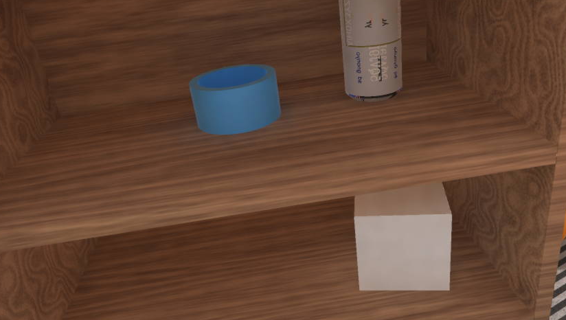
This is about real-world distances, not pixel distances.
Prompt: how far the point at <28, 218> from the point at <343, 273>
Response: About 0.336 m

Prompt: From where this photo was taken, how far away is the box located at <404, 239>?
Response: About 0.487 m

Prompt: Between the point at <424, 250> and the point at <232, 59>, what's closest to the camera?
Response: The point at <424, 250>

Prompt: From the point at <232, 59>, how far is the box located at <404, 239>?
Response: About 0.314 m

